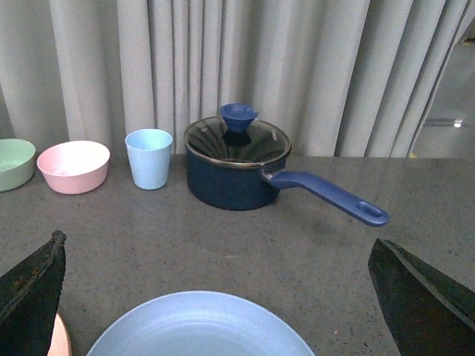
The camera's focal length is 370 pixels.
Measured only along the gripper's pointing direction, how far away from the fingertips is the white plate seen at x=187, y=337? [metres] Number only.
0.160
Before approaching the white plate seen at x=187, y=337, how far must I move horizontally and vertically to be lined up? [metres] Number only. Use signs: + is right and down.
(-0.006, +0.268)
